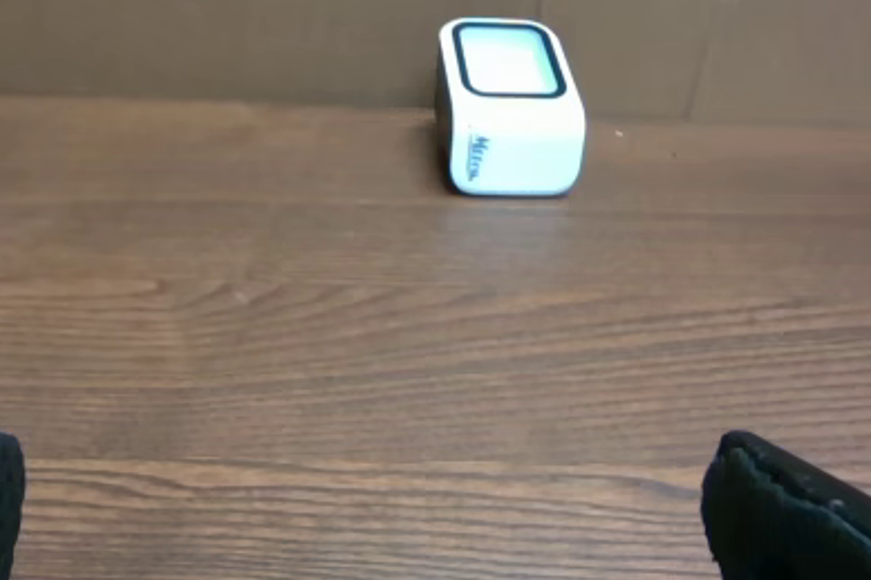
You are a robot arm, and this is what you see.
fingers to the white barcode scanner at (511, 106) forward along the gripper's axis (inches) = 15
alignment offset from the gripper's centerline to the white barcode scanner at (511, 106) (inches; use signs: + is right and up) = [4, -3]
